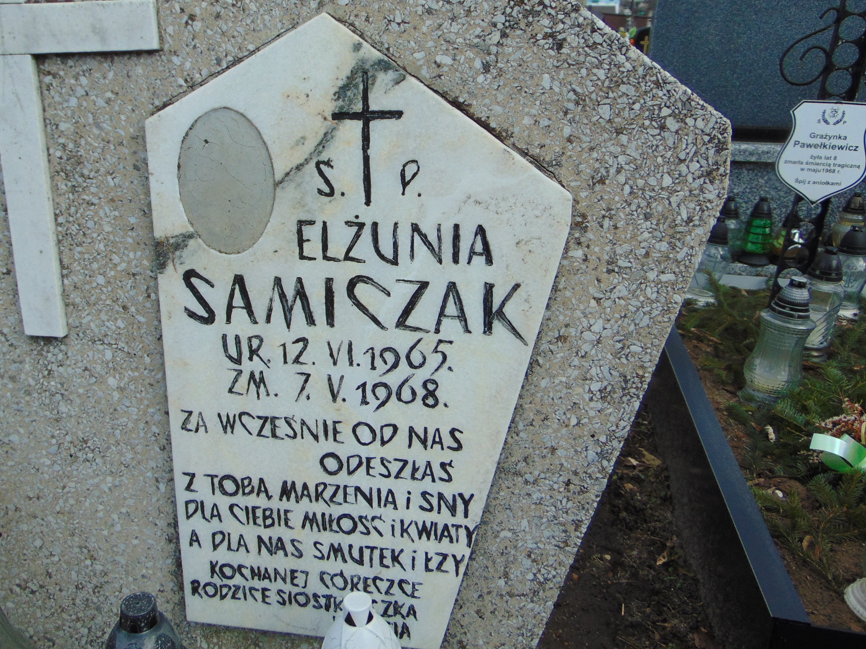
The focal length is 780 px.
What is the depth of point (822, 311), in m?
1.904
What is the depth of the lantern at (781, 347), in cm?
172.6
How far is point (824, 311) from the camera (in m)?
1.904
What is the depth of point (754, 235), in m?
2.601
